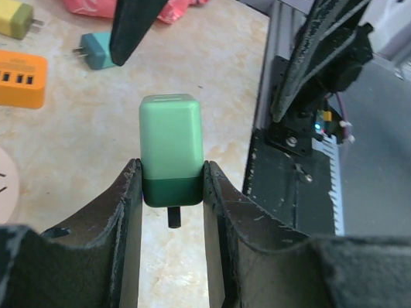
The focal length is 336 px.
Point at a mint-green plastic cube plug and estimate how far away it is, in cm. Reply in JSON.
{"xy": [171, 134], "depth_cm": 13.6}
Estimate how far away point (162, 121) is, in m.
0.14
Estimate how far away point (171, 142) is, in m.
0.14
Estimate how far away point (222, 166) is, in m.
0.40
